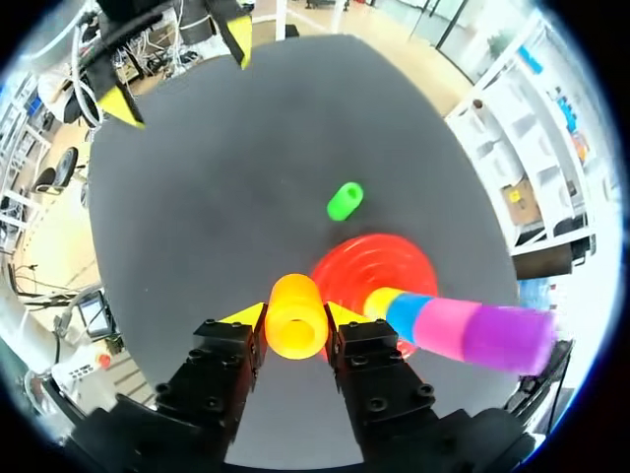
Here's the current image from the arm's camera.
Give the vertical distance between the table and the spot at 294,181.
0.0 in.

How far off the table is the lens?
9.2 in.

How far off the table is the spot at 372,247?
0.8 in.

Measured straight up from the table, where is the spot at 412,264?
0.9 in.

